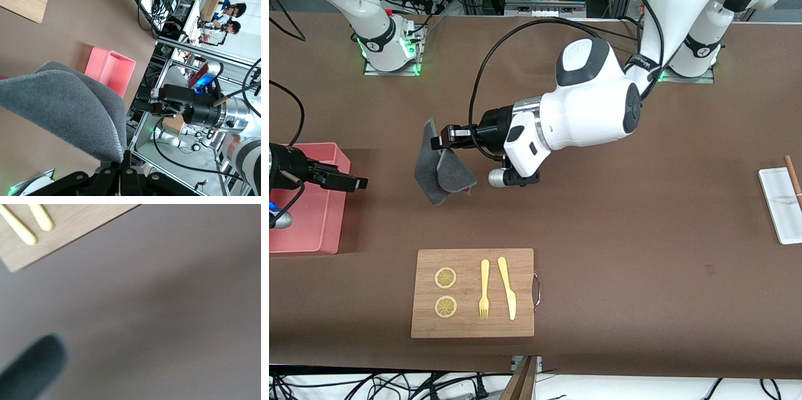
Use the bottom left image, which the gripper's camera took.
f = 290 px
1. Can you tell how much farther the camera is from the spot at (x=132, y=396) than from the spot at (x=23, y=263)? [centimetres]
Looks like 9.0 cm.
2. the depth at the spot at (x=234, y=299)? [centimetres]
Its depth is about 47.6 cm.
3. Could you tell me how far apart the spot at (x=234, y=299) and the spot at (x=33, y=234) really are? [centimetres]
Best guess: 36.5 cm.
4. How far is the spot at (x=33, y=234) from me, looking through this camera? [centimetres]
It's roughly 52.6 cm from the lens.
